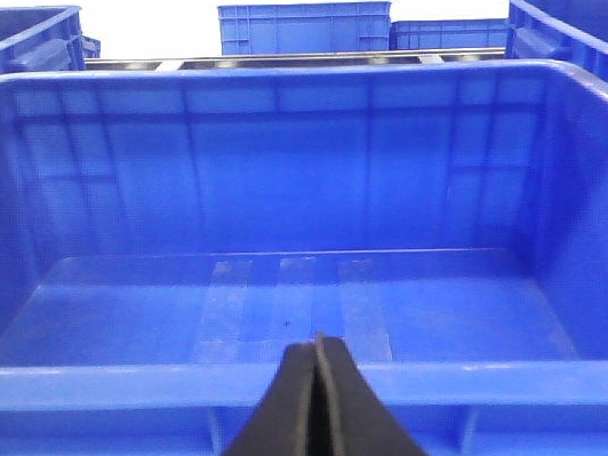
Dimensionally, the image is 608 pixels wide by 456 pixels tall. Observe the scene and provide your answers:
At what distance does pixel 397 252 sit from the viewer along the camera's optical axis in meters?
0.468

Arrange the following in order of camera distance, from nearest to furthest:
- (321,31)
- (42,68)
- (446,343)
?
1. (446,343)
2. (42,68)
3. (321,31)

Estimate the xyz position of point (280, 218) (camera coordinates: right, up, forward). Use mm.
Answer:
(-19, 7, 457)

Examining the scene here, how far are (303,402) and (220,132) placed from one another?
0.353 metres

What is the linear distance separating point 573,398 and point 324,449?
0.074 meters

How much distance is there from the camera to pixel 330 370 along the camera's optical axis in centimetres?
9.7

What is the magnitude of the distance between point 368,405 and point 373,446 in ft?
0.037

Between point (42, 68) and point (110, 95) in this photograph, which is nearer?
point (110, 95)

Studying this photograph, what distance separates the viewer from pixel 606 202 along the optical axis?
325 millimetres

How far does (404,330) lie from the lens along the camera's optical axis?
1.272ft

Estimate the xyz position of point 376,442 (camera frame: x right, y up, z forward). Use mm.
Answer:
(10, -29, 76)

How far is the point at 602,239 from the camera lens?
0.330 metres

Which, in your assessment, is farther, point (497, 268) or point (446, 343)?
point (497, 268)

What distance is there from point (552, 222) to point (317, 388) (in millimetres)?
351

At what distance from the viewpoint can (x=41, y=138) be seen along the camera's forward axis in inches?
16.87

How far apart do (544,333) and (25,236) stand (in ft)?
1.264

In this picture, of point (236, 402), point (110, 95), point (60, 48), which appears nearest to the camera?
point (236, 402)

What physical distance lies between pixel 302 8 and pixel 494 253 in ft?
2.926

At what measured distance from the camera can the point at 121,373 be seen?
5.91 inches

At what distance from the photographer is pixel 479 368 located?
146 millimetres

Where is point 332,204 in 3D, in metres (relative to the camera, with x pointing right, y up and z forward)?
(0.023, 0.019, 0.449)

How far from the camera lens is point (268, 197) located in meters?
0.447

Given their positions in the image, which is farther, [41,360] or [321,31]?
[321,31]
